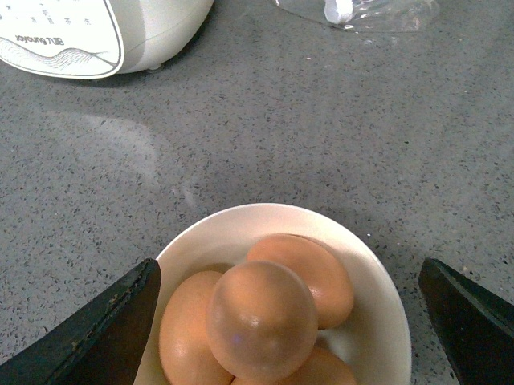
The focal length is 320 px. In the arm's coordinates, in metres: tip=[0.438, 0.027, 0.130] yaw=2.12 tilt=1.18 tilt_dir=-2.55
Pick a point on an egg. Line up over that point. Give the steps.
Egg: at (325, 277)
Spot straight below the gripper: (283, 275)
Gap right in the image ≈ 0.018 m
Gap up in the image ≈ 0.017 m
Image right, in the arm's axes = (cos(yaw), sin(yaw)) = (cos(2.12), sin(2.12)) = (-0.522, 0.853)
Image up, in the arm's axes = (-sin(yaw), cos(yaw)) = (-0.853, -0.522)
Move = gap right × image right + gap up × image up = 0.018 × (-0.522, 0.853) + 0.017 × (-0.853, -0.522) = (-0.024, 0.006) m
Goal = tip + move = (0.438, 0.027) + (-0.024, 0.006) = (0.414, 0.033) m
Distance to move = √((-0.024)² + 0.006²) = 0.025 m
Lined up already (within 0.02 m)? 0.025 ≥ 0.02, so no
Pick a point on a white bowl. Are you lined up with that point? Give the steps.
White bowl: at (204, 241)
Spot straight below the gripper: (283, 275)
Gap right in the image ≈ -0.039 m
Gap up in the image ≈ 0.037 m
Image right, in the arm's axes = (cos(yaw), sin(yaw)) = (cos(2.12), sin(2.12)) = (-0.522, 0.853)
Image up, in the arm's axes = (-sin(yaw), cos(yaw)) = (-0.853, -0.522)
Move = gap right × image right + gap up × image up = -0.039 × (-0.522, 0.853) + 0.037 × (-0.853, -0.522) = (-0.011, -0.053) m
Goal = tip + move = (0.438, 0.027) + (-0.011, -0.053) = (0.427, -0.026) m
Distance to move = √((-0.011)² + (-0.053)²) = 0.054 m
Lined up (within 0.02 m)? 0.054 ≥ 0.02, so no
